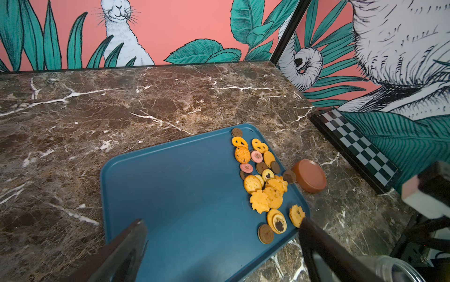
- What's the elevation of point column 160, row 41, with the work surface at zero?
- approximately 2.0 in
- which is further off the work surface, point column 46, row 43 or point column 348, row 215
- point column 46, row 43
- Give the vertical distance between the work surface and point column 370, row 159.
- approximately 1.2 in
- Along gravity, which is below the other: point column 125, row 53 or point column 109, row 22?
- point column 125, row 53
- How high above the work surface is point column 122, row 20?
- approximately 4.0 in
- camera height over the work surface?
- approximately 12.7 in
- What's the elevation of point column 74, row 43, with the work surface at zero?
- approximately 1.8 in
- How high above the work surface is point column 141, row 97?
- approximately 0.0 in
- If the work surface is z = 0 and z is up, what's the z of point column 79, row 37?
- approximately 2.2 in
